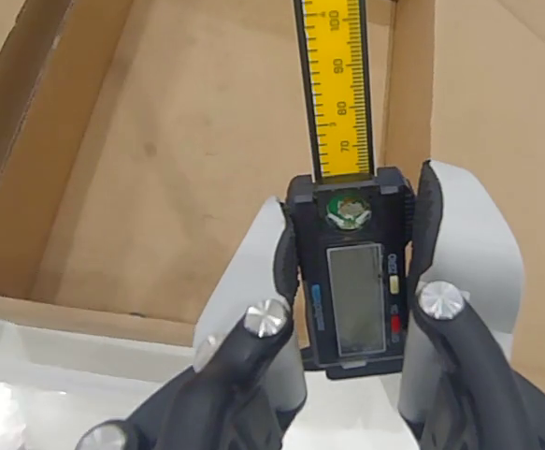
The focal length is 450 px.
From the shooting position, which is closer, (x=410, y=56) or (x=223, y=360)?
(x=223, y=360)

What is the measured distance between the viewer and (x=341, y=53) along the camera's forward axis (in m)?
0.106

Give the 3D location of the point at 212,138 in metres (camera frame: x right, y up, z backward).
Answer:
(-0.039, 0.058, -0.310)

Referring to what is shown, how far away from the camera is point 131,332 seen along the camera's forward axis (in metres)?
0.209

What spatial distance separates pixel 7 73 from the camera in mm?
241

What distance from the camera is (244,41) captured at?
33.7 centimetres

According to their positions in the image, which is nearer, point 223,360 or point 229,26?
point 223,360

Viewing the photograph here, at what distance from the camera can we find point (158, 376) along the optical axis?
26.5cm

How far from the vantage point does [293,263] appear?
11.7 centimetres

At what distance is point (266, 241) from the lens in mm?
113

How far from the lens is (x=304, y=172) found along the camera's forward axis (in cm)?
31.5

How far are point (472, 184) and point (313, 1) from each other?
0.059 metres

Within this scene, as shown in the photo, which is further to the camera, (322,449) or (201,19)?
(201,19)

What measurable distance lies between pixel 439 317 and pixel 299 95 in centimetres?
27.6

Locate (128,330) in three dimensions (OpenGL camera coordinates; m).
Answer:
(-0.061, -0.046, -0.207)

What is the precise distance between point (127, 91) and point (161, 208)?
3.30 inches

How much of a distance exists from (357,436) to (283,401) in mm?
209

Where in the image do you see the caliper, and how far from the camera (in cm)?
(327, 16), 10.2 cm
